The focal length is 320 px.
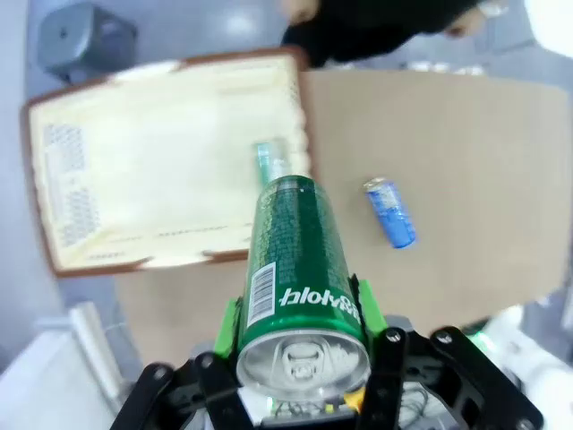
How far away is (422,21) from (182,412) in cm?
62.0

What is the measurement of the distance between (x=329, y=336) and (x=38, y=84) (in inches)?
71.90

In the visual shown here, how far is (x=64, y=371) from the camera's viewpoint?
122.8 cm

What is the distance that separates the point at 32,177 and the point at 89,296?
145.2cm

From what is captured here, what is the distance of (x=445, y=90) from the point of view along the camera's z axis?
571mm

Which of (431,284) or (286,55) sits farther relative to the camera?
(431,284)

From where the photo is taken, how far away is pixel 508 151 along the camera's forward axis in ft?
2.029

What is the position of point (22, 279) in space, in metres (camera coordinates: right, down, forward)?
(-1.467, 0.330, 1.356)

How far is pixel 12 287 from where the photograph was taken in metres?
1.352

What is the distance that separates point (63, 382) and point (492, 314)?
179.5 centimetres

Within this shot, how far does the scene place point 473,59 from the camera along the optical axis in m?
1.377

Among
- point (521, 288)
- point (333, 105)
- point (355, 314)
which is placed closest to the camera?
point (355, 314)

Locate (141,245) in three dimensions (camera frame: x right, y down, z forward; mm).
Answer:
(-225, 39, 468)

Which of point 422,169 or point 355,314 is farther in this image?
point 422,169

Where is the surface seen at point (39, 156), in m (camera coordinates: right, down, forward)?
(-0.341, -0.088, 0.351)

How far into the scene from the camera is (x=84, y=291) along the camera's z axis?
58.67 inches

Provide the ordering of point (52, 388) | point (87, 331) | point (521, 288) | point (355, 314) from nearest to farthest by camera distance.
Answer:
point (355, 314) → point (521, 288) → point (52, 388) → point (87, 331)

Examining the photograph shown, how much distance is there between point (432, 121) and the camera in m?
0.584

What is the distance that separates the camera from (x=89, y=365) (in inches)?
58.80

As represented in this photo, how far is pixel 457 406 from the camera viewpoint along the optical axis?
0.285ft

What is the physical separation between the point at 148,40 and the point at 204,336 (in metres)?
1.278

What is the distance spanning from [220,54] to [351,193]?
0.359 meters

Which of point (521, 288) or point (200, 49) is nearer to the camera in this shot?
point (521, 288)
